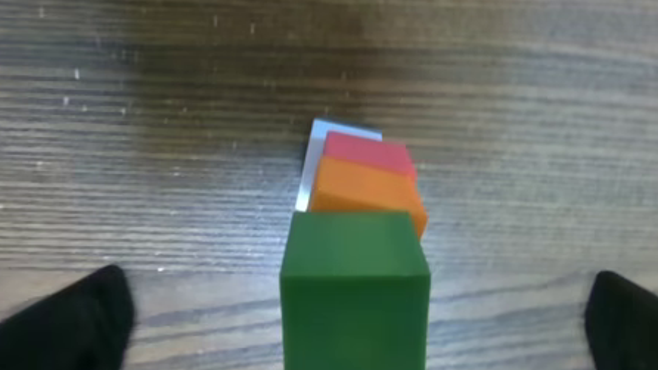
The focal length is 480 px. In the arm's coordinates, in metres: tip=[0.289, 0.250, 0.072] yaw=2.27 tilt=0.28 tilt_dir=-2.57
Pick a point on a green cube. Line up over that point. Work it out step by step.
Green cube: pixel (354, 302)
Going straight down, the gripper lands at: (357, 294)
Offset right in the picture ~ 0.000 m
Offset up in the picture ~ 0.004 m
Picture right, in the arm's axes = (cos(yaw), sin(yaw)) = (cos(2.27), sin(2.27)) = (-0.644, 0.765)
Picture up, in the arm's axes = (-sin(yaw), cos(yaw)) = (-0.765, -0.644)
Move = offset right * picture right + offset up * picture up = 0.000 * (-0.644, 0.765) + 0.004 * (-0.765, -0.644) = (-0.003, -0.003) m
Target = tip + move = (0.289, 0.250) + (-0.003, -0.003) = (0.286, 0.247) m
Length of the move = sqrt((-0.003)**2 + (-0.003)**2) = 0.004 m
Lined up already (within 0.02 m)? 0.004 < 0.02, so yes
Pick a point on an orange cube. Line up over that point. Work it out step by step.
Orange cube: pixel (362, 189)
Going straight down, the gripper lands at: (357, 294)
Offset right in the picture ~ 0.002 m
Offset up in the picture ~ 0.015 m
Picture right, in the arm's axes = (cos(yaw), sin(yaw)) = (cos(2.27), sin(2.27)) = (-0.644, 0.765)
Picture up, in the arm's axes = (-sin(yaw), cos(yaw)) = (-0.765, -0.644)
Move = offset right * picture right + offset up * picture up = 0.002 * (-0.644, 0.765) + 0.015 * (-0.765, -0.644) = (-0.013, -0.008) m
Target = tip + move = (0.289, 0.250) + (-0.013, -0.008) = (0.276, 0.242) m
Length of the move = sqrt((-0.013)**2 + (-0.008)**2) = 0.015 m
Lined up already (within 0.02 m)? 0.015 < 0.02, so yes
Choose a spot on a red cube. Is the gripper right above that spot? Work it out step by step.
Red cube: pixel (368, 146)
Going straight down, the gripper lands at: (357, 294)
Offset right in the picture ~ 0.005 m
Offset up in the picture ~ 0.018 m
Picture right, in the arm's axes = (cos(yaw), sin(yaw)) = (cos(2.27), sin(2.27)) = (-0.644, 0.765)
Picture up, in the arm's axes = (-sin(yaw), cos(yaw)) = (-0.765, -0.644)
Move = offset right * picture right + offset up * picture up = 0.005 * (-0.644, 0.765) + 0.018 * (-0.765, -0.644) = (-0.017, -0.008) m
Target = tip + move = (0.289, 0.250) + (-0.017, -0.008) = (0.272, 0.242) m
Length of the move = sqrt((-0.017)**2 + (-0.008)**2) = 0.019 m
Lined up (within 0.02 m)? 0.019 < 0.02, so yes
